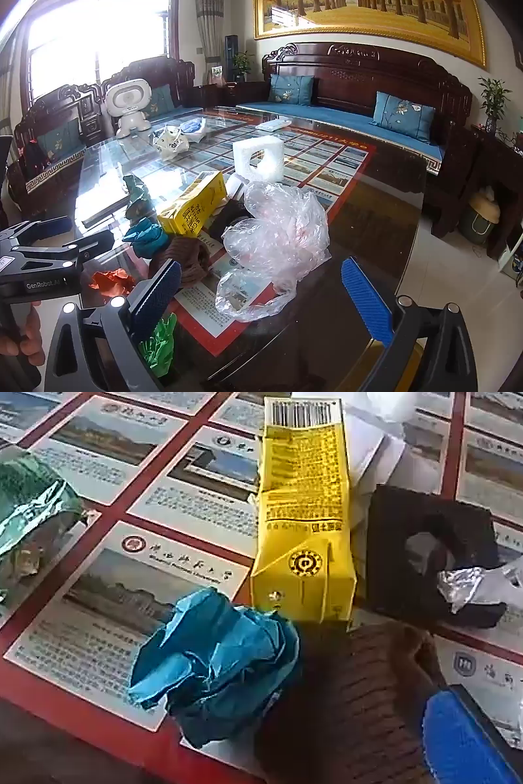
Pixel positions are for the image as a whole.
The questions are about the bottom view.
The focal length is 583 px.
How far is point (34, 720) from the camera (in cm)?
20.9
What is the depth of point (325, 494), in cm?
22.9
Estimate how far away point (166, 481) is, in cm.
32.0
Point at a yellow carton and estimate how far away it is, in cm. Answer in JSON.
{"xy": [302, 515], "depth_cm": 21.9}
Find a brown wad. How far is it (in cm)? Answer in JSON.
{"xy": [349, 724], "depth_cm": 18.4}
